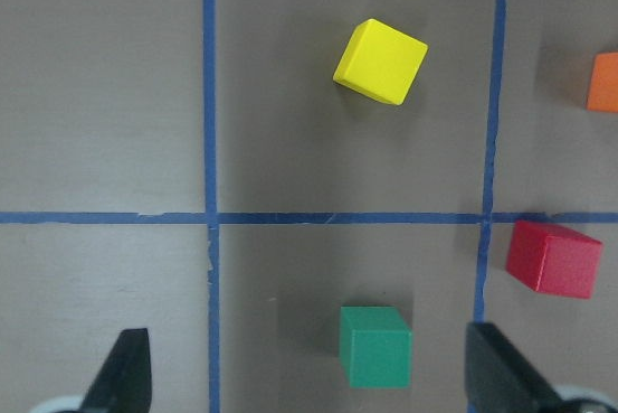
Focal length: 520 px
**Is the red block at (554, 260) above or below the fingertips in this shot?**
above

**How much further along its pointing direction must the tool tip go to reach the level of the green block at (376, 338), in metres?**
about 0.245 m

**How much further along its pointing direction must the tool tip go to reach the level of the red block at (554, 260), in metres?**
about 0.253 m

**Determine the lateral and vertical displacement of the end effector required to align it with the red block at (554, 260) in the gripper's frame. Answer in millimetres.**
right 220 mm / down 59 mm

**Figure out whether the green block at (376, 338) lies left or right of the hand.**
right

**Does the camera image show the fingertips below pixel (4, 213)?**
yes

